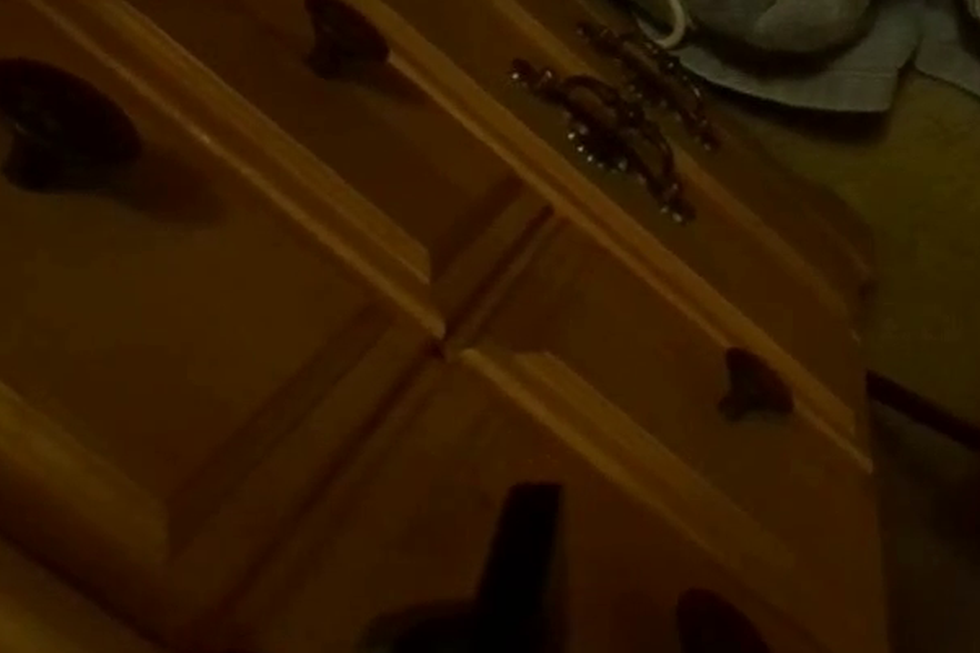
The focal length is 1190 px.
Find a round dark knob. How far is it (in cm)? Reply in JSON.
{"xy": [72, 129], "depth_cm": 24.7}
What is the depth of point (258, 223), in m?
0.309
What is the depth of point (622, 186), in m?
0.530
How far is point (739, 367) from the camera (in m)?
0.427
